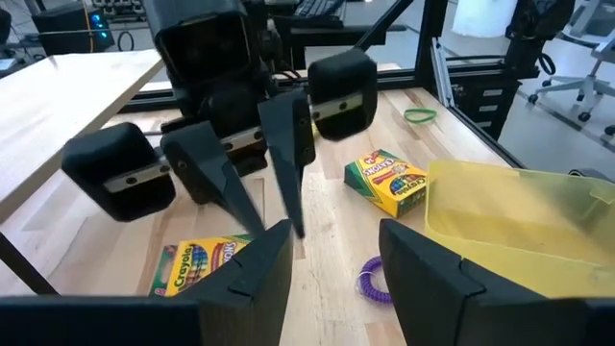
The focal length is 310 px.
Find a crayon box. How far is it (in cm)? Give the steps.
Pixel: (389, 182)
Endpoints: (357, 159), (420, 201)
Span in pixels = √((420 − 357)² + (201 − 159)²) = 76 px
Actual span ≈ 10.2 cm
Distance = focal length × actual span / span in pixels = 310 × 10.2 / 76 = 41.6 cm
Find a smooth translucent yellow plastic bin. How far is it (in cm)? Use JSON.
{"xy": [524, 220], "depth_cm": 36.8}
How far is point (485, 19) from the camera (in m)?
3.715
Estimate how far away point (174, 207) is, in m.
0.415
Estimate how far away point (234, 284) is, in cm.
6.2
